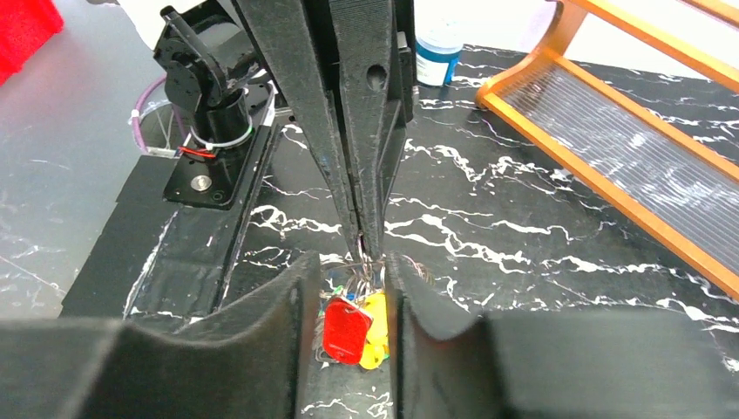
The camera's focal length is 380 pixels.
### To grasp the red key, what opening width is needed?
Around 21 mm.

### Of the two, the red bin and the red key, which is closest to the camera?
The red key.

